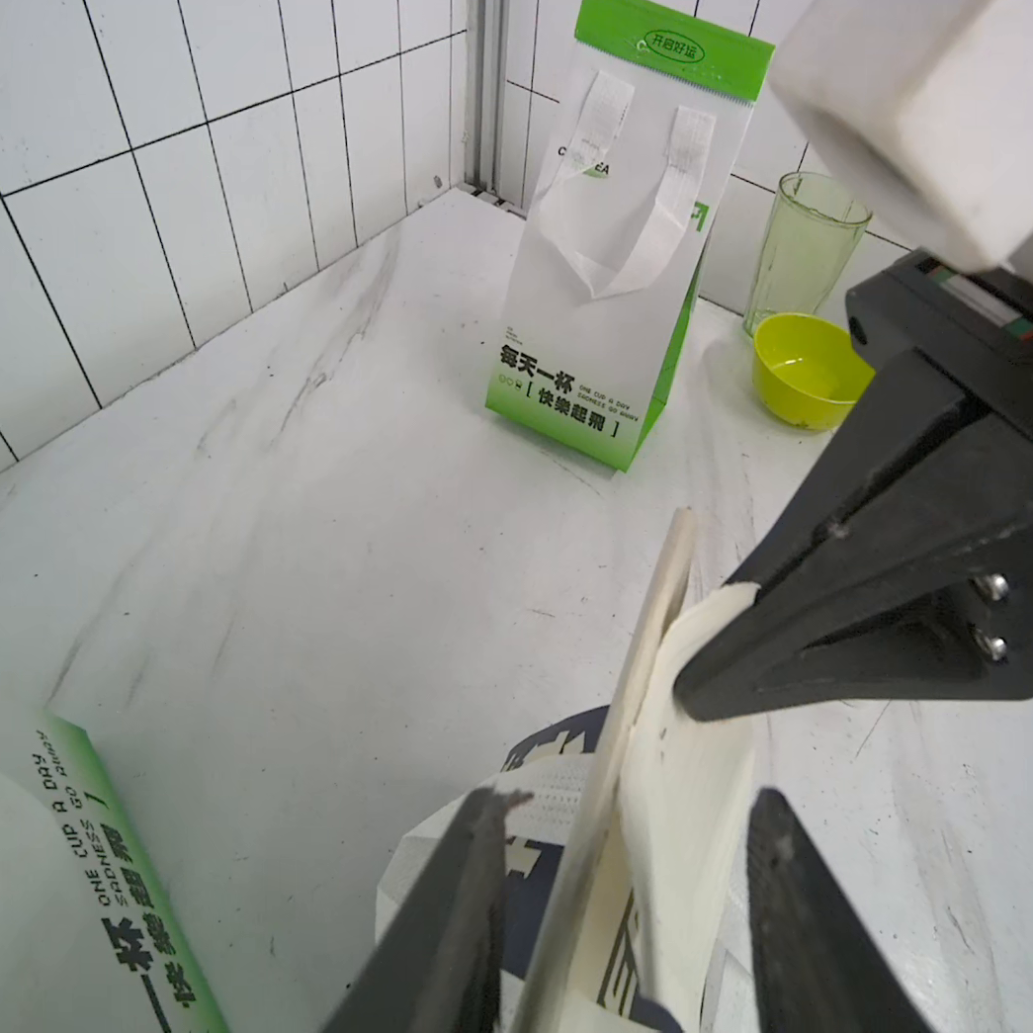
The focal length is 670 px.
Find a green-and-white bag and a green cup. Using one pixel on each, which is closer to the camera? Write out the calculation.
Green-and-white bag: at (669, 75), depth ~ 39.8 cm
Green cup: at (820, 219), depth ~ 53.9 cm
Comparison: 39.8 < 53.9
Closer: green-and-white bag
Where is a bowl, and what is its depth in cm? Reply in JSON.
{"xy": [814, 368], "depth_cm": 61.0}
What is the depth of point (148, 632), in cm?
35.5
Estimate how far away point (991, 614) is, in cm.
13.0
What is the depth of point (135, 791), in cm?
30.7
